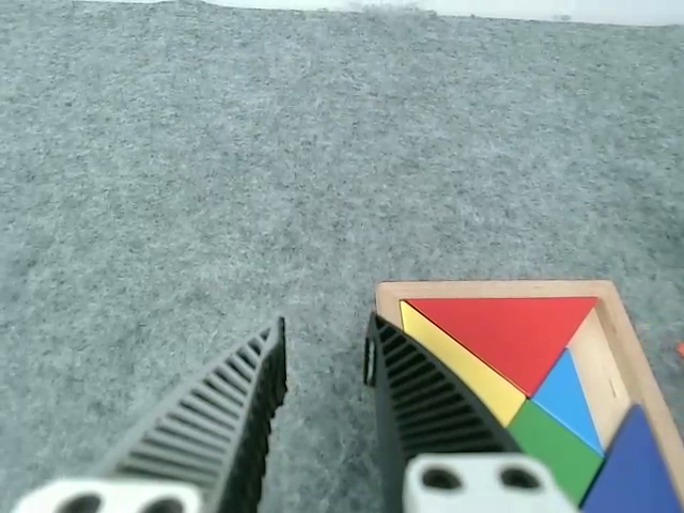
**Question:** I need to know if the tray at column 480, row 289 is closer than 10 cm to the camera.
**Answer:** no

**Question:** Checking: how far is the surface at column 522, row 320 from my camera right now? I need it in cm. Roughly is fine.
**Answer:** 23 cm

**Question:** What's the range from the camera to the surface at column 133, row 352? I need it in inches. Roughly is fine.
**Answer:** 8 in

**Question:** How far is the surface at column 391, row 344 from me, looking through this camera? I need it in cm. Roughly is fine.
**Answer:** 13 cm

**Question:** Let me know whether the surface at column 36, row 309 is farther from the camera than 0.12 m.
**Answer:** yes

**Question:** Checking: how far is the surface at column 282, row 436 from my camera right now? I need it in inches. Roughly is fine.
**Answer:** 8 in

